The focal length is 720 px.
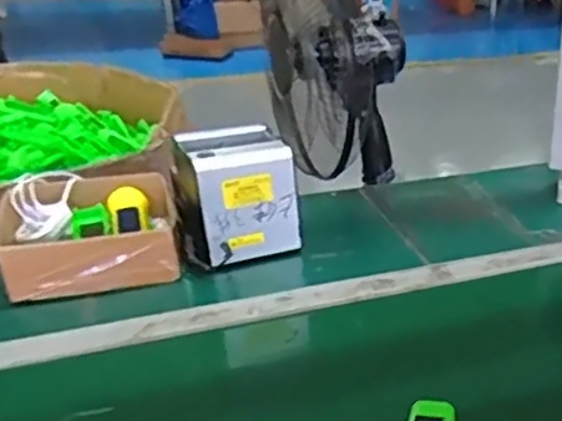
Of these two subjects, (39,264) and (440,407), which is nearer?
(440,407)

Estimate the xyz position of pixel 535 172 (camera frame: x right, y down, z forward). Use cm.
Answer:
(41.5, -6.7, 113.3)

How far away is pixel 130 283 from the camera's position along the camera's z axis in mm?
930

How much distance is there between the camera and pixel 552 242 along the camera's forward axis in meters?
0.957

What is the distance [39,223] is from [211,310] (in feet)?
0.864

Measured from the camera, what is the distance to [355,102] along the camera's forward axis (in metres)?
1.248

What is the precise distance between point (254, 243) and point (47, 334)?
10.35 inches

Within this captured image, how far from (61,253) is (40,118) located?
769mm

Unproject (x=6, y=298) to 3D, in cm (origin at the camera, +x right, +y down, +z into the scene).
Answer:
(-30.1, 10.8, 92.8)

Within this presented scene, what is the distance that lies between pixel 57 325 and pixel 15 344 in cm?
5.1

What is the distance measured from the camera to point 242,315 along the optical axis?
2.876 ft

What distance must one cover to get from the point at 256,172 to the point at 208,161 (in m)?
0.056

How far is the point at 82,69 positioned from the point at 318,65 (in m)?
0.732

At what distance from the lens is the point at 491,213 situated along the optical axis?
3.552 ft

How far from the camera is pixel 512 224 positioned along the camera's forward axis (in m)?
1.038

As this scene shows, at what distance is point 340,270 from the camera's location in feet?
3.097

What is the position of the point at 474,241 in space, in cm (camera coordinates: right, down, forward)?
(27.7, 4.1, 100.1)

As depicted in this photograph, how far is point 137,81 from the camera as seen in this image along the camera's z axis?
1.715 meters

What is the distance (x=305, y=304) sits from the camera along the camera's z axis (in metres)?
0.892
